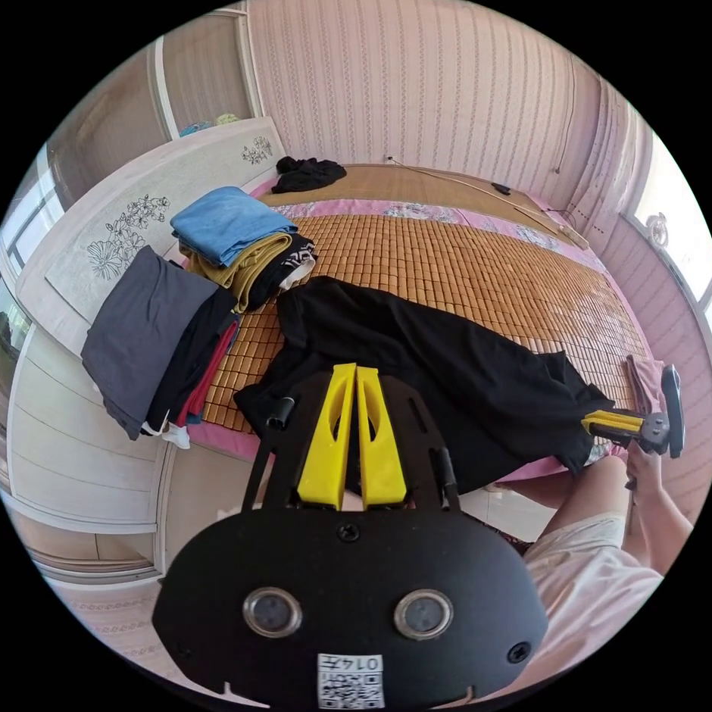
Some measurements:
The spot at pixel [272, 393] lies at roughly 39.4 cm from the camera.
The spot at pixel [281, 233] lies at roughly 49.7 cm from the camera.
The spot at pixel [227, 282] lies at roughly 47.6 cm from the camera.
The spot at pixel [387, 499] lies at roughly 5.8 cm from the camera.
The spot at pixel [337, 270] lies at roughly 64.1 cm from the camera.
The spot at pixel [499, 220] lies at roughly 87.7 cm from the camera.
